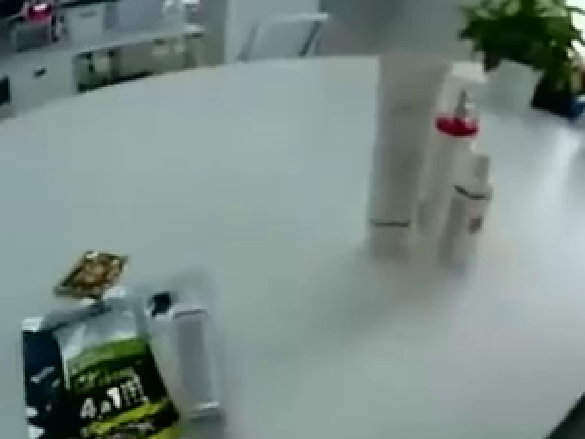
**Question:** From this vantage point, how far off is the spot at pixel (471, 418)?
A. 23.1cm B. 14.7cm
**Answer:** A.

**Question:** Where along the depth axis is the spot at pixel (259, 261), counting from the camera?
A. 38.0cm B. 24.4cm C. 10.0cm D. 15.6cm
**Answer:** A.

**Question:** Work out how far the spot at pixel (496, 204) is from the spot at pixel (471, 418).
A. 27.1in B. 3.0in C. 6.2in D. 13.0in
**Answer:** D.

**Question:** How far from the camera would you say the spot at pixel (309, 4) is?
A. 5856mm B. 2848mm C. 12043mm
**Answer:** B.

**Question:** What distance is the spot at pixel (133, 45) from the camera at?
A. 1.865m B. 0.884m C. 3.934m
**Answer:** C.

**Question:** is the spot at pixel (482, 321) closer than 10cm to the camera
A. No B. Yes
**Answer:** A.

